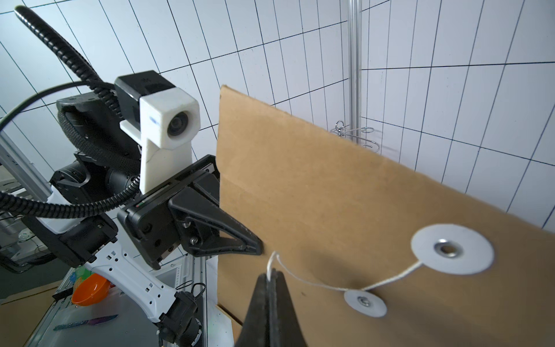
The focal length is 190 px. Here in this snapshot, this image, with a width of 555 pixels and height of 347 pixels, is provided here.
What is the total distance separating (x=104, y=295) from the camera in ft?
2.277

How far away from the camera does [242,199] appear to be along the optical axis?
135 mm

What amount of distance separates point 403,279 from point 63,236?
1.661 ft

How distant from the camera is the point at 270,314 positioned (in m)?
0.070

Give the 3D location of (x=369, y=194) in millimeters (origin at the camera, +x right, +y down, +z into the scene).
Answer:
(43, 8, 83)

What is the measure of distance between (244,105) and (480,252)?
0.357 ft

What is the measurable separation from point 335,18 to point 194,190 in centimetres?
71.4

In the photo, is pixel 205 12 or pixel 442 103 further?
pixel 205 12

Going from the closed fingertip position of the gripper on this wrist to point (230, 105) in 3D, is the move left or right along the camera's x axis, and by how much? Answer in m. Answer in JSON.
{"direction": "left", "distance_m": 0.021}

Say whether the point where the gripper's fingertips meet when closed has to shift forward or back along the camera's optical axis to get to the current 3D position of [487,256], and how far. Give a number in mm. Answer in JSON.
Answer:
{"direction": "back", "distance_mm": 26}

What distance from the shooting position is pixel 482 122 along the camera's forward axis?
415 mm

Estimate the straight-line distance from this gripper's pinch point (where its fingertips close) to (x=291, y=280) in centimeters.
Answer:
6.6

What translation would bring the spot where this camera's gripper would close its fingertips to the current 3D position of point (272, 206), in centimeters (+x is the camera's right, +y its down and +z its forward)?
(0.1, -3.1, 2.6)

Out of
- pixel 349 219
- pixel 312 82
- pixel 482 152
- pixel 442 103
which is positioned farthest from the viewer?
pixel 312 82

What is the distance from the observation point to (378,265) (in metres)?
0.099

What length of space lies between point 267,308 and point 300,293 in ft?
0.319

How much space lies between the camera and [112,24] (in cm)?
46.2

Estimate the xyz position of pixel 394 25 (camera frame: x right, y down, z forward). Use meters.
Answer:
(0.340, -0.375, 0.527)

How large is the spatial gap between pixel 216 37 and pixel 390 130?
603mm

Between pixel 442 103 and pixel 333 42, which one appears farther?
pixel 333 42

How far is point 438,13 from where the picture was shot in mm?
427

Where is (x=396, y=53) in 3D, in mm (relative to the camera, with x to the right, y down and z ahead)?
(359, -315, 548)

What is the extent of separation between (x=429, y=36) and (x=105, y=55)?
784 mm

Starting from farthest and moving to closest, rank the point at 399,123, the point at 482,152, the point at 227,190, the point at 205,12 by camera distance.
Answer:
the point at 399,123
the point at 205,12
the point at 482,152
the point at 227,190

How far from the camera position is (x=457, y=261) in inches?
2.95

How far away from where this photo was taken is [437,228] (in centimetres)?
7.4
